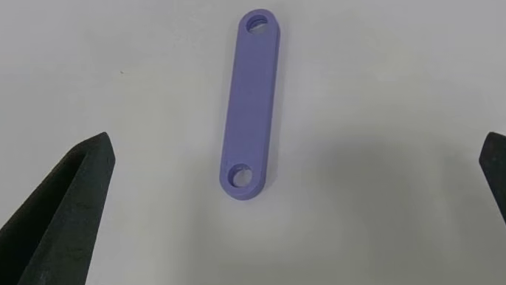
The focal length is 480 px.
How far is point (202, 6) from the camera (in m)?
0.235
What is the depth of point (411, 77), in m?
0.193
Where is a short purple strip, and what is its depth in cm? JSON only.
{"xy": [249, 105], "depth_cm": 20.0}
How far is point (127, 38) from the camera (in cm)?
24.1
